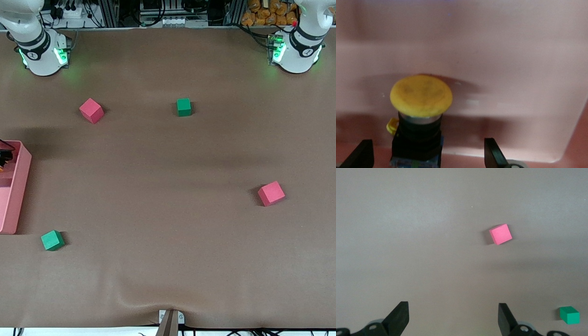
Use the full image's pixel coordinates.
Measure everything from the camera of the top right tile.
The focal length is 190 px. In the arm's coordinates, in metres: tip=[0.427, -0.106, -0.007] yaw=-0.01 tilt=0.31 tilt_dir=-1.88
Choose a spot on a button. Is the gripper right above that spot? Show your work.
Button: at (426, 160)
Spot straight below the gripper: (429, 142)
Offset right in the picture ~ 0.002 m
Offset up in the picture ~ 0.010 m, after correcting for the viewing angle (in raw pixels, the point is below the landing spot)
Picture right, in the arm's axes = (cos(yaw), sin(yaw)) = (cos(-0.01), sin(-0.01)) = (1.000, -0.010)
Picture up, in the arm's axes = (-sin(yaw), cos(yaw)) = (0.010, 1.000)
Move = offset right * picture right + offset up * picture up = 0.002 * (1.000, -0.010) + 0.010 * (0.010, 1.000) = (0.002, 0.010) m
New position = tip + move = (0.427, -0.106) + (0.002, 0.010) = (0.429, -0.096) m
Distance to move = sqrt(0.002**2 + 0.010**2) = 0.010 m
Lined up (within 0.02 m)? 0.010 < 0.02, so yes
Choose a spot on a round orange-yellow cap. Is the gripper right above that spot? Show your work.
Round orange-yellow cap: at (421, 96)
Spot straight below the gripper: (429, 142)
Offset right in the picture ~ 0.000 m
Offset up in the picture ~ 0.059 m
Picture right, in the arm's axes = (cos(yaw), sin(yaw)) = (cos(-0.01), sin(-0.01)) = (1.000, -0.010)
Picture up, in the arm's axes = (-sin(yaw), cos(yaw)) = (0.010, 1.000)
Move = offset right * picture right + offset up * picture up = 0.000 * (1.000, -0.010) + 0.059 * (0.010, 1.000) = (0.001, 0.059) m
New position = tip + move = (0.427, -0.106) + (0.001, 0.059) = (0.428, -0.047) m
Distance to move = sqrt(0.001**2 + 0.059**2) = 0.059 m
Lined up (within 0.02 m)? 0.059 >= 0.02, so no
